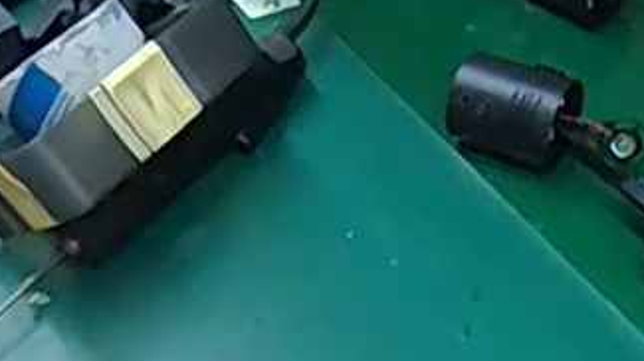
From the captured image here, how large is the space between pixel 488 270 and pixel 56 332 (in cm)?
23.5

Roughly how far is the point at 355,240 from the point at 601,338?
14.5 centimetres

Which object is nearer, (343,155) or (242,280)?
(242,280)

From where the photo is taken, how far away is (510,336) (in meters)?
0.58

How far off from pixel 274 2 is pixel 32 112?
0.856ft

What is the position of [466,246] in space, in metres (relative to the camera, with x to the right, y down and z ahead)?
(0.081, 0.037, 0.627)

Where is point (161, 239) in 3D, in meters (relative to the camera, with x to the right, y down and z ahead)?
(-0.092, 0.034, 0.642)

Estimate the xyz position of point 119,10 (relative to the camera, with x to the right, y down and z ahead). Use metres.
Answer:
(-0.114, -0.095, 0.632)

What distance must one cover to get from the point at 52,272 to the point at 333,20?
35.3cm

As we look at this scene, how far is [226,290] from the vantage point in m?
0.60

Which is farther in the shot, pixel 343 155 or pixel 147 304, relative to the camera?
pixel 343 155

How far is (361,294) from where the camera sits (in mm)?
598

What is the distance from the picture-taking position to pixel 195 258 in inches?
24.71

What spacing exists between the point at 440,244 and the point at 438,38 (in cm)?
31.6

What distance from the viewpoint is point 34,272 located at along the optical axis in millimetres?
606

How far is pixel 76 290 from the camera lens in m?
0.61

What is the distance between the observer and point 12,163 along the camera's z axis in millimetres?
572

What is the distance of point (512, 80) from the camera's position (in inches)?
26.00

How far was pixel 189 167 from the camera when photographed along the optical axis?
0.66 metres

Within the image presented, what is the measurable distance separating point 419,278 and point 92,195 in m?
0.18
